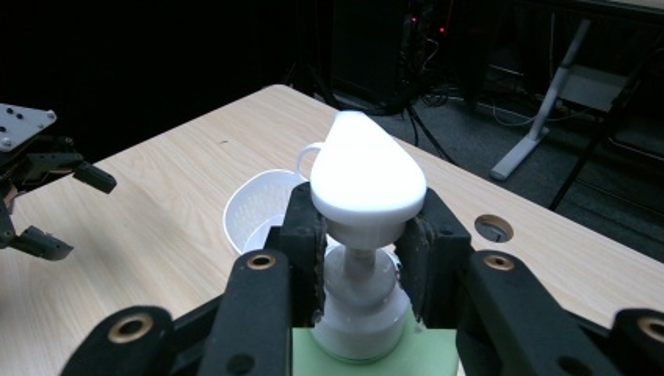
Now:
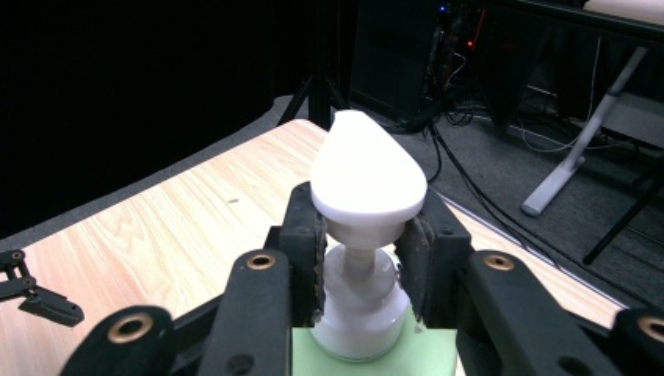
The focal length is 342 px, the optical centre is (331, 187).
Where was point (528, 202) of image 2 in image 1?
[496, 169]
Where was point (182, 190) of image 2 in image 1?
[182, 136]
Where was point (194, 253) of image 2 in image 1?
[194, 175]
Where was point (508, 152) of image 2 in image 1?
[479, 128]
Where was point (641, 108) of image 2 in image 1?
[590, 78]
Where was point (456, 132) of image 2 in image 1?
[432, 112]
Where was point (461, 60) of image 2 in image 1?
[434, 45]
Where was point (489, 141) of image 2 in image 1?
[462, 119]
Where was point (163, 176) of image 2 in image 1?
hidden
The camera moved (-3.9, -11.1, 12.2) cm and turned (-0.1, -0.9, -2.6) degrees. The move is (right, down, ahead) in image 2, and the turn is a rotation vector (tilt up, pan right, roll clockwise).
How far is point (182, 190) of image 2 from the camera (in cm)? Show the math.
In image 1: (182, 136)
Lens distortion: small
Without the rotation = (182, 136) rotated by (0.1, 0.9, 2.6) degrees = (191, 129)
Shift in y = 129 - 190 = -61 px
Pixels from centre = 129 - 187 = -58 px
Depth = (focal length * move down - pixels from centre * move ahead) / shift = (342 * (-11.1) - (-58) * 12.2) / (-61) = (-3796.2 - (-707.6)) / (-61) = -3088.6 / (-61) = 50.6 cm
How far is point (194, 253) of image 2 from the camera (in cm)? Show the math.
In image 1: (194, 175)
Lens distortion: small
Without the rotation = (194, 175) rotated by (0.1, 0.9, 2.6) degrees = (201, 168)
Shift in y = 168 - 253 = -85 px
Pixels from centre = 168 - 187 = -19 px
Depth = (focal length * move down - pixels from centre * move ahead) / shift = (342 * (-11.1) - (-19) * 12.2) / (-85) = (-3796.2 - (-231.8)) / (-85) = -3564.4 / (-85) = 41.9 cm
